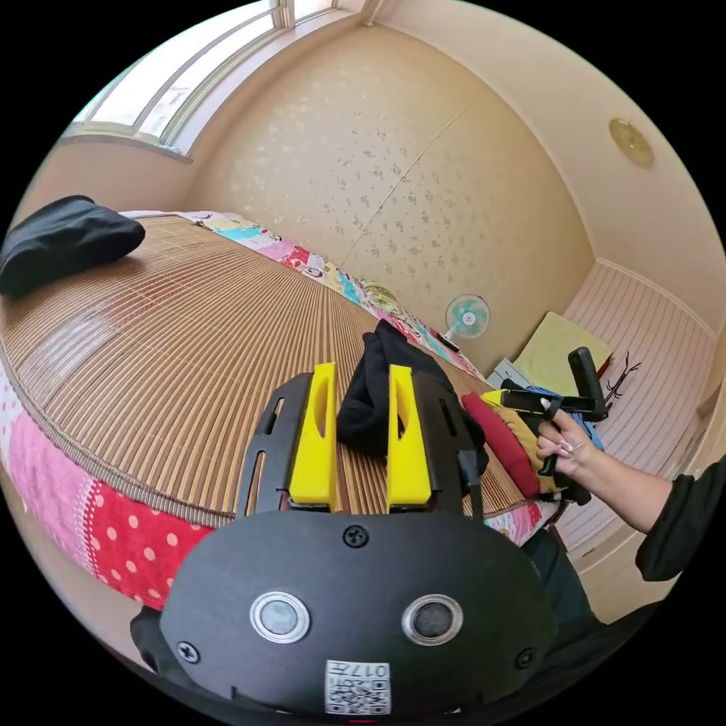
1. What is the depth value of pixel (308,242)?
approx. 137.4cm
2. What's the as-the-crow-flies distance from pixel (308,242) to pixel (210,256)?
approx. 114.4cm
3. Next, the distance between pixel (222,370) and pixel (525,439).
approx. 70.0cm
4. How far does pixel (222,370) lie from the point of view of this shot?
approx. 21.1cm
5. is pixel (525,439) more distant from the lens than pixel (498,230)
no
